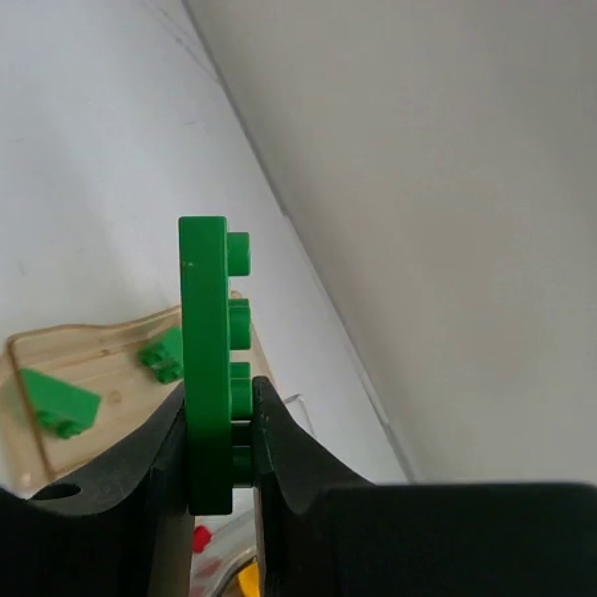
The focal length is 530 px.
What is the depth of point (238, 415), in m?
0.119
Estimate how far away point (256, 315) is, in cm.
45.7
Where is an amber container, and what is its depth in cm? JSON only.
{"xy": [19, 439], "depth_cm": 30.0}
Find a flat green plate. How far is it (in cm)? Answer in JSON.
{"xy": [206, 333], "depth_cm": 11.2}
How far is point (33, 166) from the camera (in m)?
0.365
